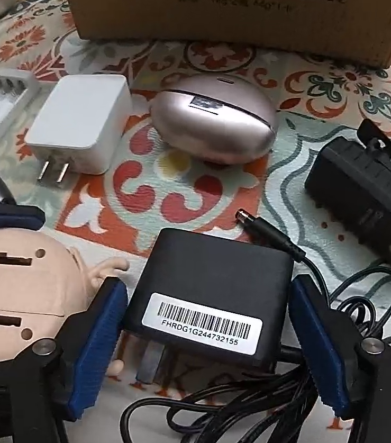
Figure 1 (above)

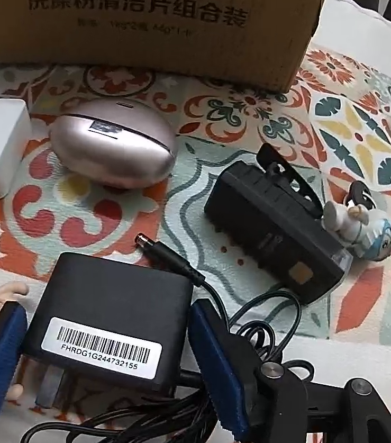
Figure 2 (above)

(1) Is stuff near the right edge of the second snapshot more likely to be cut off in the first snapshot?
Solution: yes
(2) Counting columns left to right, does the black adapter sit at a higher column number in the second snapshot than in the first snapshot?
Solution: no
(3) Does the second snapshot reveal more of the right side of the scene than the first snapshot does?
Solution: yes
